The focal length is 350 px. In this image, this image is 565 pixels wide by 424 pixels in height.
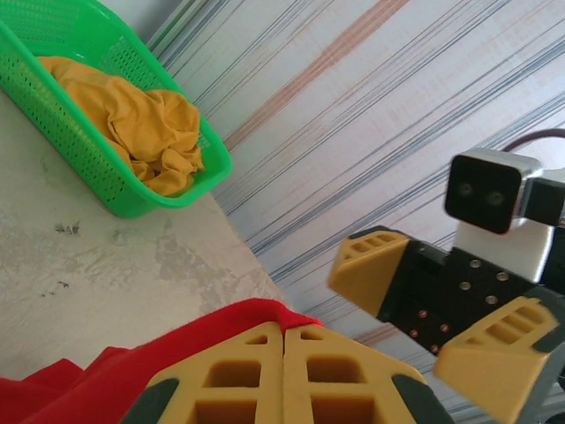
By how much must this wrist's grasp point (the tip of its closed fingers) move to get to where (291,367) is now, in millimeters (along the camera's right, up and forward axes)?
(2, 4, -27)

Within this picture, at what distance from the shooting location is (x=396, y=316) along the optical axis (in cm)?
23.8

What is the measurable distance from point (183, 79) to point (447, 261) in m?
0.689

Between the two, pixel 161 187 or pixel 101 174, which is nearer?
pixel 101 174

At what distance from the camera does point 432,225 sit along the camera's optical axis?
0.658 metres

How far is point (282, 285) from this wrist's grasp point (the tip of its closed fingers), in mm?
710

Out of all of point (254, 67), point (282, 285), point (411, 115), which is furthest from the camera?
point (282, 285)

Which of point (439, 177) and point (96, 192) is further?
point (439, 177)

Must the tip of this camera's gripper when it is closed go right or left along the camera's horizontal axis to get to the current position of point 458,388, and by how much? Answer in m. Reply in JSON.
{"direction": "right", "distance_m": 0.071}

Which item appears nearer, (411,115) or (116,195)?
(116,195)

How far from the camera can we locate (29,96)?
0.433 m

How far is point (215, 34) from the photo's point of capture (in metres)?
0.697

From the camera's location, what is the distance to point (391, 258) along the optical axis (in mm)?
218

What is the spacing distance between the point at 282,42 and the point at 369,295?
1.919 feet

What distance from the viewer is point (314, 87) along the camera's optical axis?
26.18 inches

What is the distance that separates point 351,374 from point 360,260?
134 millimetres

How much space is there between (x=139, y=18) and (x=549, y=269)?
32.28 inches

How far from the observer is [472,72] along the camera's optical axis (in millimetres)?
579

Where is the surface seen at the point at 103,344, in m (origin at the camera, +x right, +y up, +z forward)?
(-0.194, -0.150, 0.377)

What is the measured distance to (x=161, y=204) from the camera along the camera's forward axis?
0.435m

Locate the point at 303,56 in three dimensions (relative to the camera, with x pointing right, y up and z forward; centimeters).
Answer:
(4.7, 29.3, 65.7)

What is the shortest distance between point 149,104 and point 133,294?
1.002 feet

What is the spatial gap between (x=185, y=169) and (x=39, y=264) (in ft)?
0.761

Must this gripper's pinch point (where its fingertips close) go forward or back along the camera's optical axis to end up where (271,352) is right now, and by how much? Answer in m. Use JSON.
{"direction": "back", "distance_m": 0.021}

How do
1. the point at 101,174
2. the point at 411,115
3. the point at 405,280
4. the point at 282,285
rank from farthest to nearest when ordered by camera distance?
1. the point at 282,285
2. the point at 411,115
3. the point at 101,174
4. the point at 405,280

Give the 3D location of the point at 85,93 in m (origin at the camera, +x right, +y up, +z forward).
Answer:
(-0.279, 0.168, 0.490)

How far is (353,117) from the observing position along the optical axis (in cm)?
65.7
